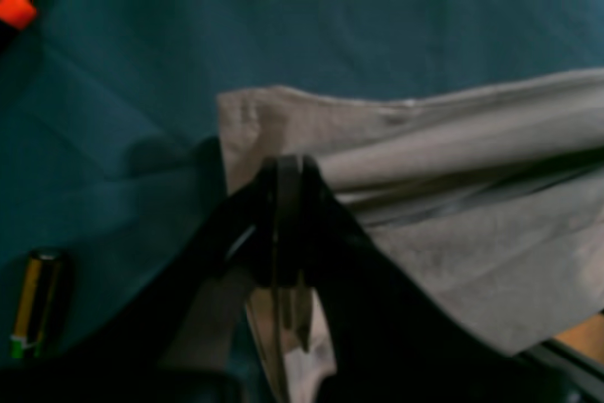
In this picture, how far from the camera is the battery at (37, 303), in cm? 13.9 cm
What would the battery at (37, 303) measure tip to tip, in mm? 53 mm
